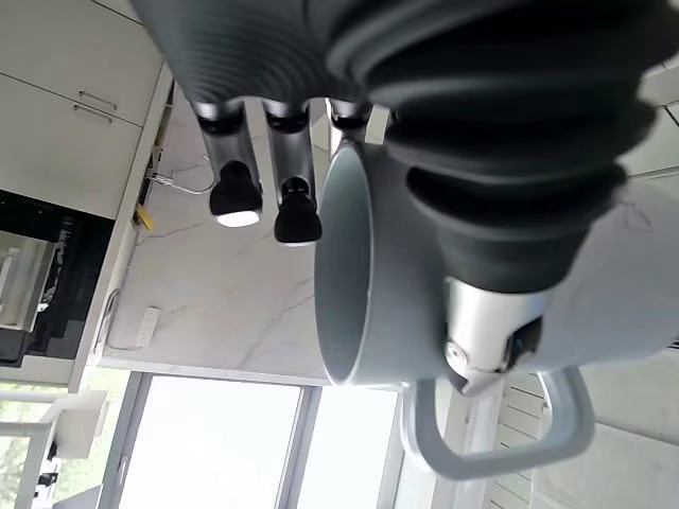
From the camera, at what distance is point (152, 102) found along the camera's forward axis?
1.315 metres

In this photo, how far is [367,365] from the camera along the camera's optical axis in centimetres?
10.6

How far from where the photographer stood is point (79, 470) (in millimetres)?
1378

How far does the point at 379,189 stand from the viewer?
0.096 m

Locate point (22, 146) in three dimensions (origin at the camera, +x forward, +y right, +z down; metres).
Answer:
(1.157, -1.122, -0.442)

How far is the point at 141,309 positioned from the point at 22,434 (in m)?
0.688

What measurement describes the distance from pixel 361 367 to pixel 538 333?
0.052m

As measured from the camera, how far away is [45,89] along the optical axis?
1185 mm

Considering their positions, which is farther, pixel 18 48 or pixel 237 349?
pixel 237 349

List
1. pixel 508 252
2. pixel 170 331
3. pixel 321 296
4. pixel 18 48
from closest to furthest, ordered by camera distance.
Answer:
pixel 508 252 → pixel 321 296 → pixel 18 48 → pixel 170 331

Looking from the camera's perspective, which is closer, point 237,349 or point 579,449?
point 579,449

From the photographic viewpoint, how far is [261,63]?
0.234 ft

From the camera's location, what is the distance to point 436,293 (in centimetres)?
9.7

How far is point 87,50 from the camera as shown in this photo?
1242 millimetres

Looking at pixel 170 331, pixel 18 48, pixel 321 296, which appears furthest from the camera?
pixel 170 331

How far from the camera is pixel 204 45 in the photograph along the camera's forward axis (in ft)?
0.221

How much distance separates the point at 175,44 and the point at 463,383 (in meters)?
0.113

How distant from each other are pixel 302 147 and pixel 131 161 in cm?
148.1

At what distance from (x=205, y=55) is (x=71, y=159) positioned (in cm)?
154.5

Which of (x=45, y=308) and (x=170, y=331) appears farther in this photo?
(x=170, y=331)

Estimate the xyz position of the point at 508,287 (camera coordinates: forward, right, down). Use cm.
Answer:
(7.3, 3.6, 0.3)

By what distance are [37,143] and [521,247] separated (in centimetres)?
164.2

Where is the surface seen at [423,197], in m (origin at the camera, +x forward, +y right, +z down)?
(0.068, 0.016, -0.016)
